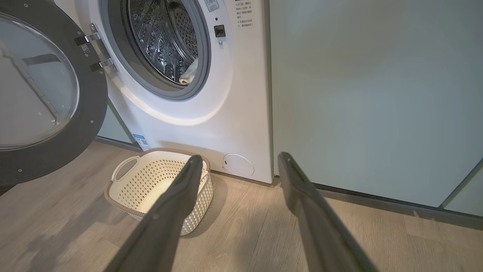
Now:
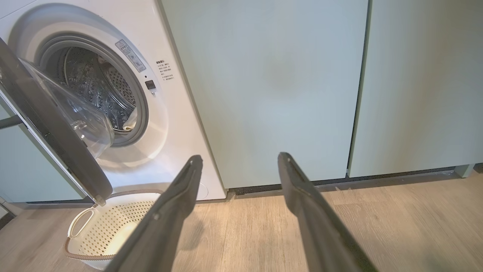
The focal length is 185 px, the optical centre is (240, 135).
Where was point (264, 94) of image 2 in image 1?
[375, 70]
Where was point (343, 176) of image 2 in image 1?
[436, 205]
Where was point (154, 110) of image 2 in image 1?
[217, 65]
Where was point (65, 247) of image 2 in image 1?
[107, 189]
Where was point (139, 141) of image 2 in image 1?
[194, 99]
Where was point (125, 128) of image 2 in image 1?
[181, 81]
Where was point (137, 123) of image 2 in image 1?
[195, 78]
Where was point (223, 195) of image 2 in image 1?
[269, 179]
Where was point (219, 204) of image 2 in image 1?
[262, 188]
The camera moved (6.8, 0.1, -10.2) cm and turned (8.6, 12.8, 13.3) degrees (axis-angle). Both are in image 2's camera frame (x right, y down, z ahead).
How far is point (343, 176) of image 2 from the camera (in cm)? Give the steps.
In image 1: (436, 205)
Lens distortion: too large to triangulate
Depth by eye ~ 59.4 cm
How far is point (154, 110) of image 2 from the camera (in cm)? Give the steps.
In image 1: (217, 65)
Lens distortion: small
Without the rotation = (217, 65) rotated by (-8.6, -12.8, -13.3) degrees = (162, 104)
Parallax in x = 162 - 154 = 8 px, too small to triangulate
Depth by eye ~ 52.0 cm
